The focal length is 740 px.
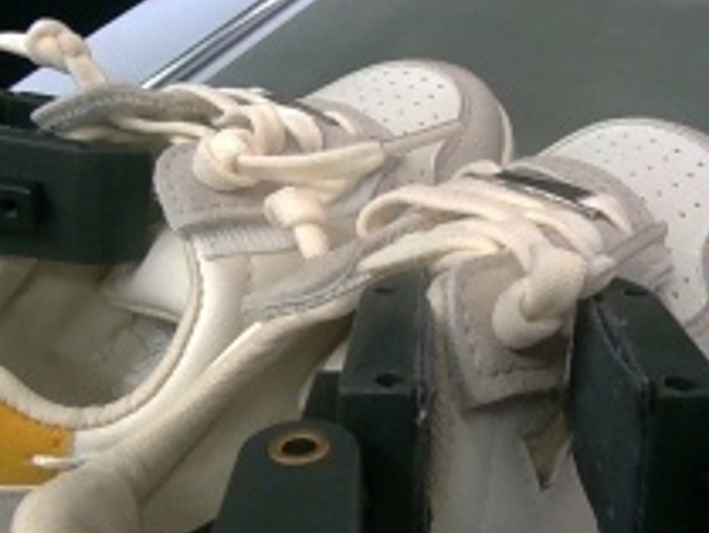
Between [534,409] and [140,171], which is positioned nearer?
[534,409]

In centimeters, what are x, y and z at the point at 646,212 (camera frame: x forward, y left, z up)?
(11.9, -4.8, 0.9)

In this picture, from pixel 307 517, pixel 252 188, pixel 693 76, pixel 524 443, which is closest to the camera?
pixel 307 517

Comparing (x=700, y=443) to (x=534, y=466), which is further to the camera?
(x=534, y=466)

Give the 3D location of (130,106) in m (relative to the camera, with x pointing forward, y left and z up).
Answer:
(0.159, 0.046, 0.033)

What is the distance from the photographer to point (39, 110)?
16.5 centimetres

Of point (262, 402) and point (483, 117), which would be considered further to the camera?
point (483, 117)

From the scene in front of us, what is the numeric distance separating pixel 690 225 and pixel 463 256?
0.053 metres

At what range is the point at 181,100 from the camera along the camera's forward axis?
159 millimetres

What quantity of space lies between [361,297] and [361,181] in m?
0.055

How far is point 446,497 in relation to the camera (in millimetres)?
85

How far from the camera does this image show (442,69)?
0.627 ft

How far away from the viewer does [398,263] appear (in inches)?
3.91

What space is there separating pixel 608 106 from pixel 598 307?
206 millimetres

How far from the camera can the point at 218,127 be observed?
0.142 meters

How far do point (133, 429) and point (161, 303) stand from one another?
41 millimetres

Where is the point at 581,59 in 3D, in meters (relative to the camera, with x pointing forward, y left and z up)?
(0.299, -0.094, 0.085)

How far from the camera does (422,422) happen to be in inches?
2.93

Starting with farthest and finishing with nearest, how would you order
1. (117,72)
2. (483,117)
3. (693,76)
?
(117,72) > (693,76) > (483,117)

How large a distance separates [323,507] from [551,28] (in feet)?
1.001

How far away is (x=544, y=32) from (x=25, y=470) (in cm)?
28.3

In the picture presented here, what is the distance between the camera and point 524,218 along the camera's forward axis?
100 millimetres

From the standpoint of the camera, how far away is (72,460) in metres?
0.108
